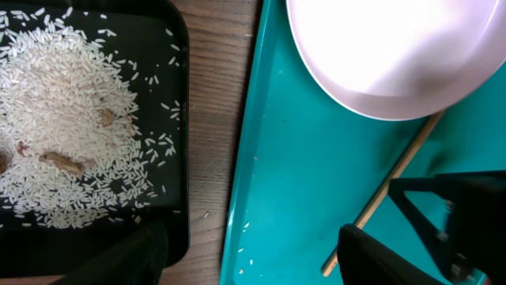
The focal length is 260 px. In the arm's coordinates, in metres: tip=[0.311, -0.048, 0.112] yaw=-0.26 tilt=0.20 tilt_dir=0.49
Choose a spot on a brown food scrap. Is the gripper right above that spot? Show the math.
Brown food scrap: pixel (55, 159)
Going straight down, the gripper lands at: (231, 137)
Gap right in the image ~ -0.130 m
Gap up in the image ~ -0.010 m
Image right, in the arm's axes = (cos(yaw), sin(yaw)) = (cos(-0.26), sin(-0.26)) = (0.966, -0.257)
Image up, in the arm's axes = (-sin(yaw), cos(yaw)) = (0.257, 0.966)
Move = gap right * image right + gap up * image up = -0.130 * (0.966, -0.257) + (-0.010) * (0.257, 0.966) = (-0.128, 0.024) m
Goal = tip + move = (0.311, -0.048) + (-0.128, 0.024) = (0.183, -0.024) m
Distance to move = sqrt((-0.128)**2 + 0.024**2) = 0.130 m
Lined up (within 0.02 m)? 0.130 >= 0.02, so no
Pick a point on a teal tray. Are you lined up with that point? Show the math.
Teal tray: pixel (319, 154)
Going straight down, the gripper lands at: (231, 137)
Gap right in the image ~ 0.075 m
Gap up in the image ~ -0.016 m
Image right, in the arm's axes = (cos(yaw), sin(yaw)) = (cos(-0.26), sin(-0.26)) = (0.966, -0.257)
Image up, in the arm's axes = (-sin(yaw), cos(yaw)) = (0.257, 0.966)
Move = gap right * image right + gap up * image up = 0.075 * (0.966, -0.257) + (-0.016) * (0.257, 0.966) = (0.068, -0.035) m
Goal = tip + move = (0.311, -0.048) + (0.068, -0.035) = (0.379, -0.083) m
Distance to move = sqrt(0.068**2 + (-0.035)**2) = 0.076 m
Lined up (within 0.02 m)? 0.076 >= 0.02, so no
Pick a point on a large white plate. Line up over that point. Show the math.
Large white plate: pixel (399, 55)
Going straight down, the gripper lands at: (231, 137)
Gap right in the image ~ 0.132 m
Gap up in the image ~ 0.065 m
Image right, in the arm's axes = (cos(yaw), sin(yaw)) = (cos(-0.26), sin(-0.26)) = (0.966, -0.257)
Image up, in the arm's axes = (-sin(yaw), cos(yaw)) = (0.257, 0.966)
Move = gap right * image right + gap up * image up = 0.132 * (0.966, -0.257) + 0.065 * (0.257, 0.966) = (0.144, 0.029) m
Goal = tip + move = (0.311, -0.048) + (0.144, 0.029) = (0.455, -0.019) m
Distance to move = sqrt(0.144**2 + 0.029**2) = 0.147 m
Lined up before moving (within 0.02 m)? 0.147 >= 0.02, so no
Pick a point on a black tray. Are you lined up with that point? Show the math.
Black tray: pixel (43, 250)
Going straight down, the gripper lands at: (231, 137)
Gap right in the image ~ -0.148 m
Gap up in the image ~ -0.080 m
Image right, in the arm's axes = (cos(yaw), sin(yaw)) = (cos(-0.26), sin(-0.26)) = (0.966, -0.257)
Image up, in the arm's axes = (-sin(yaw), cos(yaw)) = (0.257, 0.966)
Move = gap right * image right + gap up * image up = -0.148 * (0.966, -0.257) + (-0.080) * (0.257, 0.966) = (-0.164, -0.039) m
Goal = tip + move = (0.311, -0.048) + (-0.164, -0.039) = (0.147, -0.087) m
Distance to move = sqrt((-0.164)**2 + (-0.039)**2) = 0.169 m
Lined up (within 0.02 m)? 0.169 >= 0.02, so no
